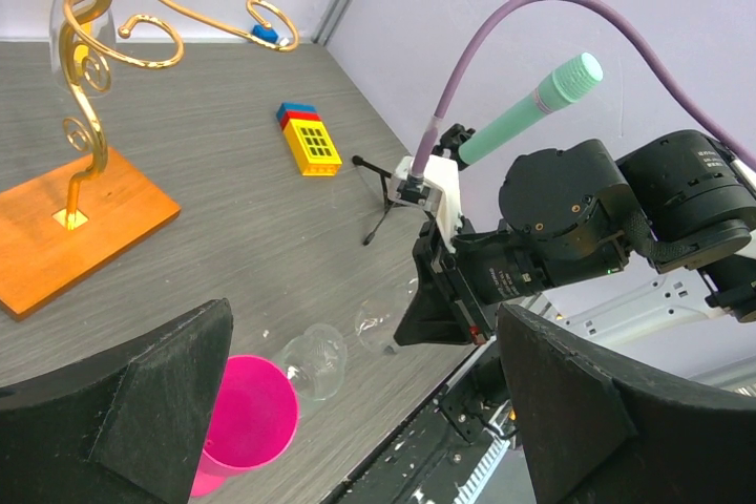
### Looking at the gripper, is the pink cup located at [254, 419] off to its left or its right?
left

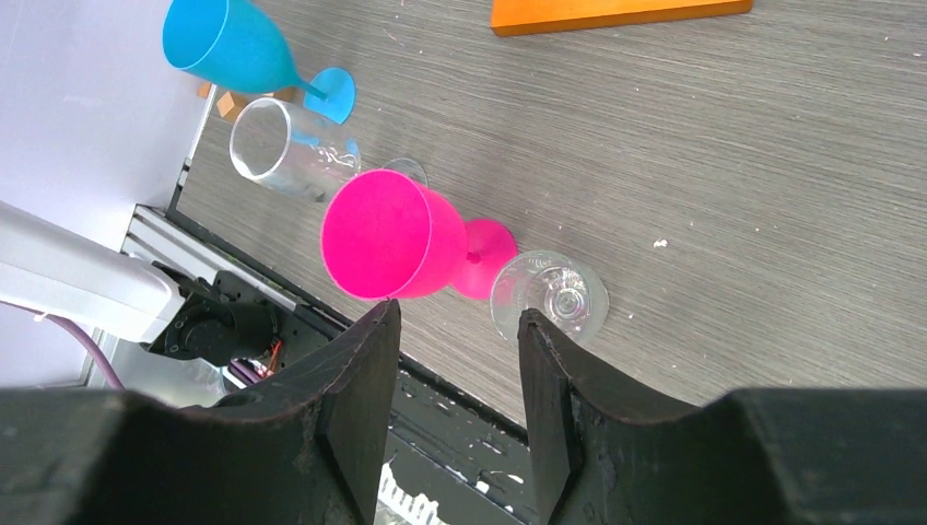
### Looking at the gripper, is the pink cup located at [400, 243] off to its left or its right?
left

